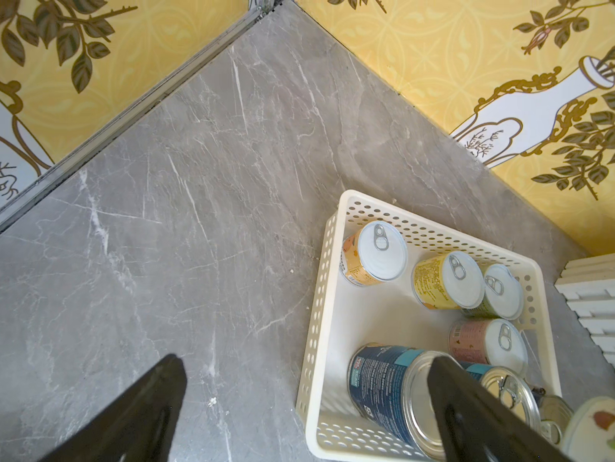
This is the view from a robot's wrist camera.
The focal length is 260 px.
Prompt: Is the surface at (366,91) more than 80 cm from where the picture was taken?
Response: No

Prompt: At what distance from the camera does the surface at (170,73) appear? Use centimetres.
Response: 42.1 cm

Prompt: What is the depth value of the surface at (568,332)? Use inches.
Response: 19.7 in

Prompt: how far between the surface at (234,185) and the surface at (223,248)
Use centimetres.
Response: 8.8 cm

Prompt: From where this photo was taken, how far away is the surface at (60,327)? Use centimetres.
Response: 25.8 cm

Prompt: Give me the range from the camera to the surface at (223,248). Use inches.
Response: 13.0 in

